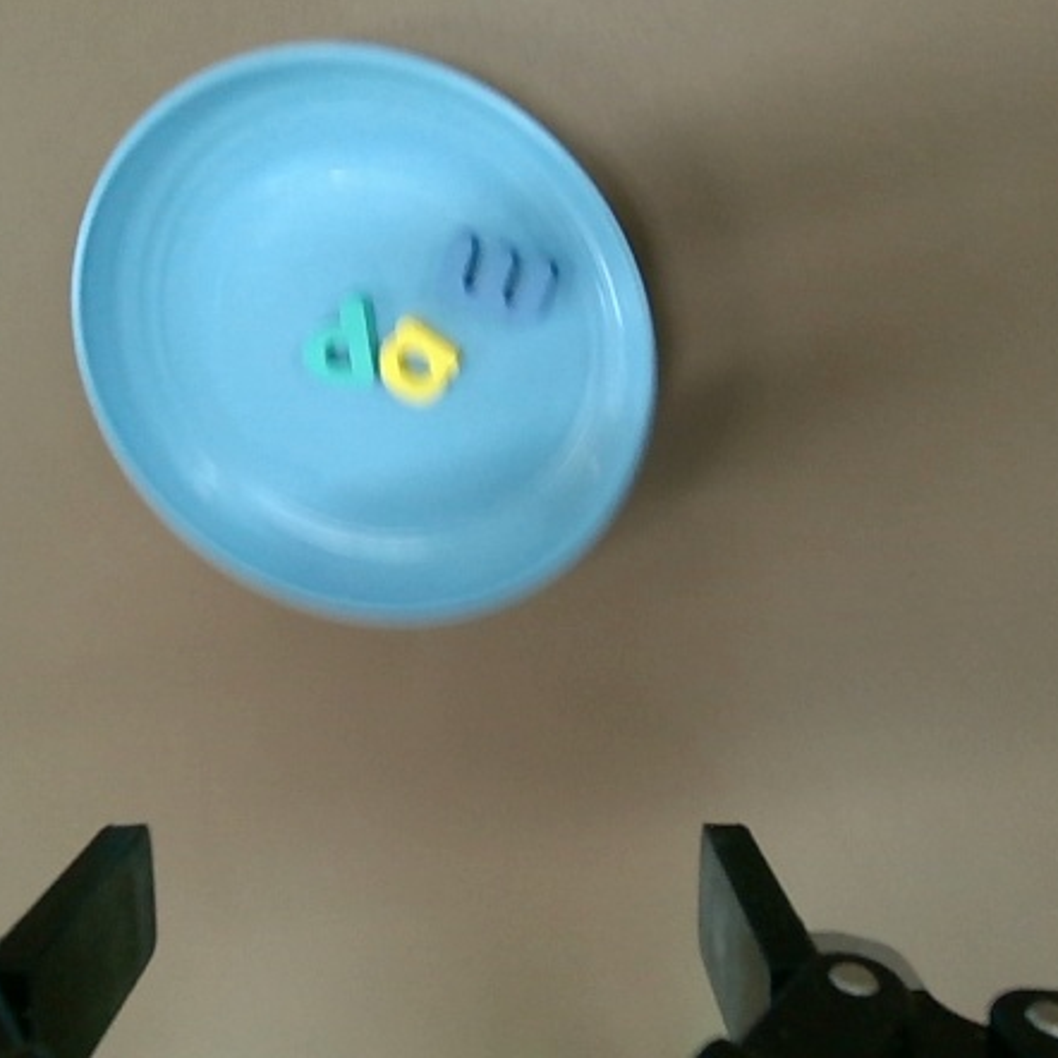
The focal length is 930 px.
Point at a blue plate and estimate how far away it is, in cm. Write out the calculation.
Position in the image: (307, 197)
Opposite edges: (75, 333), (652, 333)
Size in the image = 652 − 75 = 577 px
Actual size ≈ 19.4 cm
Depth = focal length × actual size / size in the image = 930 × 19.4 / 577 = 31.3 cm
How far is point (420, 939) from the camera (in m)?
0.472
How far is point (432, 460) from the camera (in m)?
0.340
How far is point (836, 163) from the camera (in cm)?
28.0
